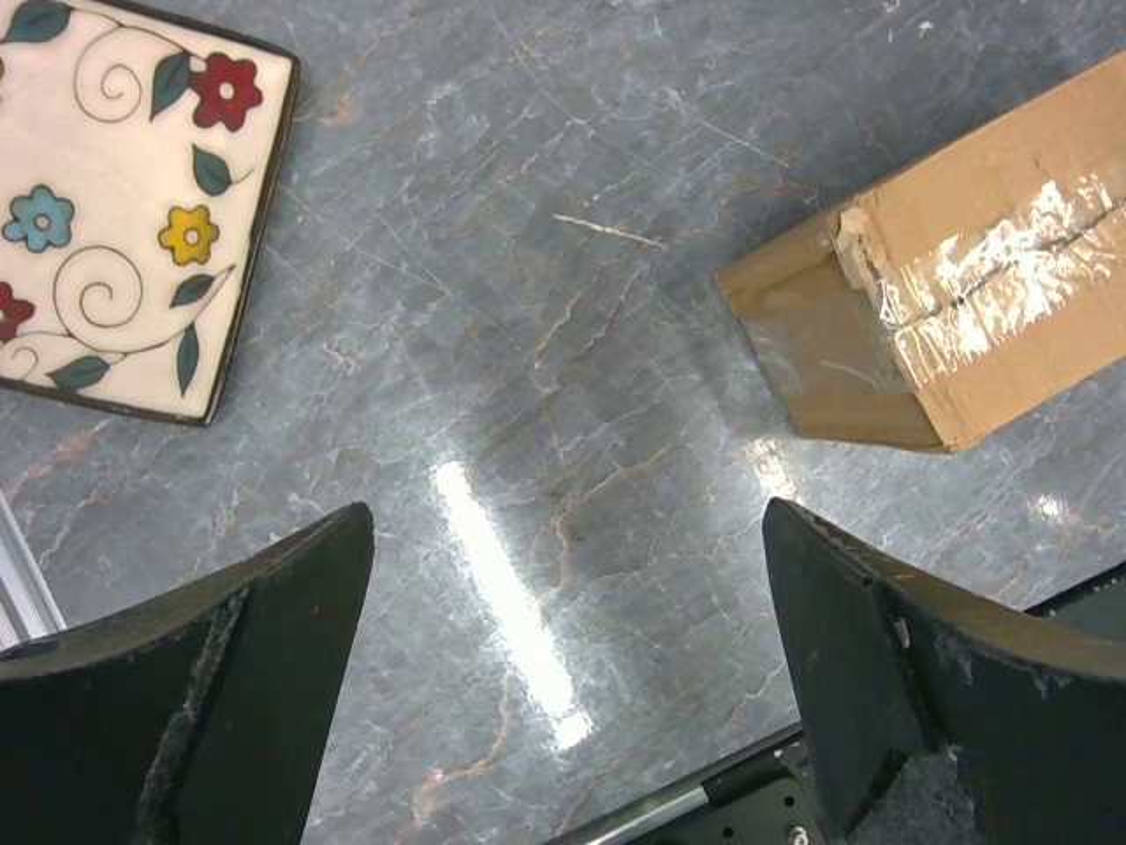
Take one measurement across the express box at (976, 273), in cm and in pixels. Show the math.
True size ≈ 11.0 cm
Edges: (917, 162), (1045, 401)
Size in the image = sqrt((1045 - 917)^2 + (401 - 162)^2) = 271 px
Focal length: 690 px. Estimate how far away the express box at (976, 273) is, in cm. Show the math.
Distance from the camera = focal length * true size / size in the image = 690 * 11.0 / 271 = 28.0 cm
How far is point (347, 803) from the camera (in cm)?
39.5
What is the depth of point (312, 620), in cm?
11.5
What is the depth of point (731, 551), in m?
0.408
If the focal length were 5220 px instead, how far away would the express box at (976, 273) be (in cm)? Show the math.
Distance from the camera = focal length * true size / size in the image = 5220 * 11.0 / 271 = 211.9 cm
